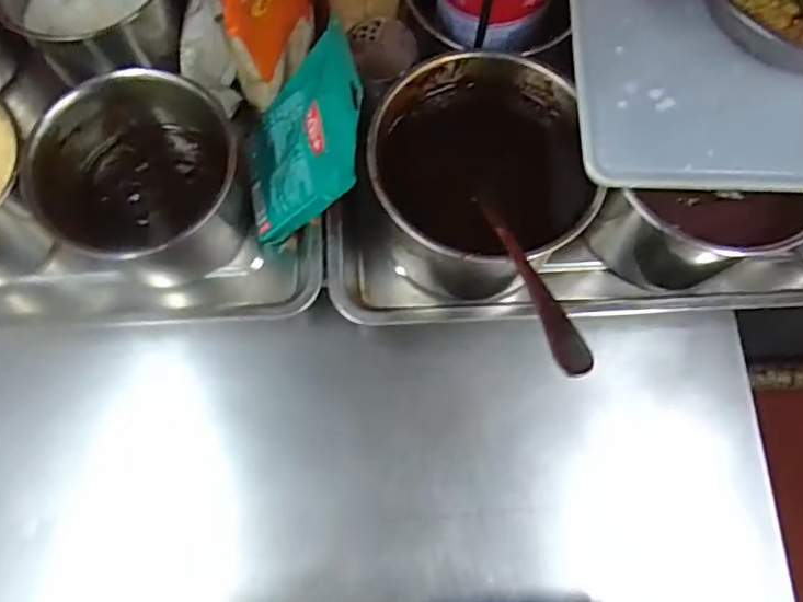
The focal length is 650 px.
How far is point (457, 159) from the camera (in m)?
0.468
